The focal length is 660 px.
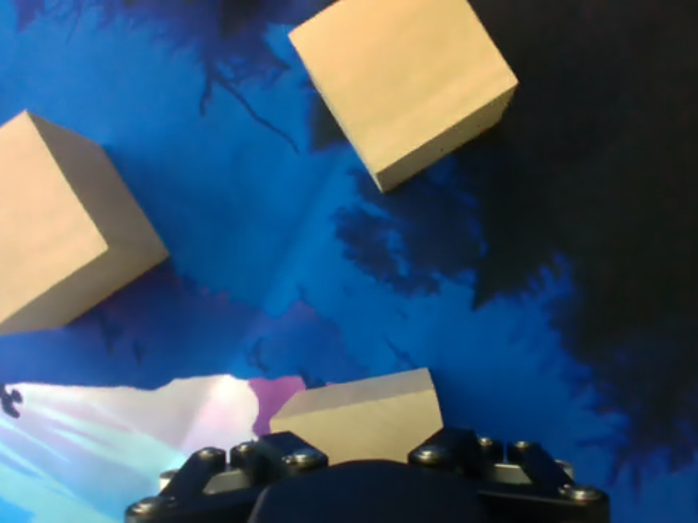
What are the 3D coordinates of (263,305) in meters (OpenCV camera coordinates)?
(-0.037, 0.019, 0.290)

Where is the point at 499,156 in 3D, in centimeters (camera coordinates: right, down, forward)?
(6.5, -4.6, 28.1)

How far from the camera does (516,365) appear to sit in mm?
279

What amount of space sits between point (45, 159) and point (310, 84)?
112mm

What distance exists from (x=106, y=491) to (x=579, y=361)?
212mm

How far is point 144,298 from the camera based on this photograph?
0.295 metres

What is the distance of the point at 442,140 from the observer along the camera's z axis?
241 millimetres

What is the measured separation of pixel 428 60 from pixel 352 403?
4.73 inches

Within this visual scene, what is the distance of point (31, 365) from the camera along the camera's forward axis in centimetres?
29.9

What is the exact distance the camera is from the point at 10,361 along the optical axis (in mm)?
300

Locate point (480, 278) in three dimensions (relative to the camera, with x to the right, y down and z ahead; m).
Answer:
(0.057, 0.007, 0.281)

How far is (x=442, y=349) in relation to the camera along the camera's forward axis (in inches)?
11.09

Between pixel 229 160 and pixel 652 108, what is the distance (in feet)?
0.605

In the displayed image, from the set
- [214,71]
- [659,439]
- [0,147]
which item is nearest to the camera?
[0,147]

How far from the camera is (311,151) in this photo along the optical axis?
0.950 feet

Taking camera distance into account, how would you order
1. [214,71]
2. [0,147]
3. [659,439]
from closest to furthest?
[0,147] < [659,439] < [214,71]

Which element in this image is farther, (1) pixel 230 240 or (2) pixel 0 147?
(1) pixel 230 240

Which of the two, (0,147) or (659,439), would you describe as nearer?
(0,147)

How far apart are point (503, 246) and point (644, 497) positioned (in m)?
0.120

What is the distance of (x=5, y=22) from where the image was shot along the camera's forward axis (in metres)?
0.304

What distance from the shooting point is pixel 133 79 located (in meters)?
0.298

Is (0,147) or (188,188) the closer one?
(0,147)

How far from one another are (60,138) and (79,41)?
7.1 centimetres
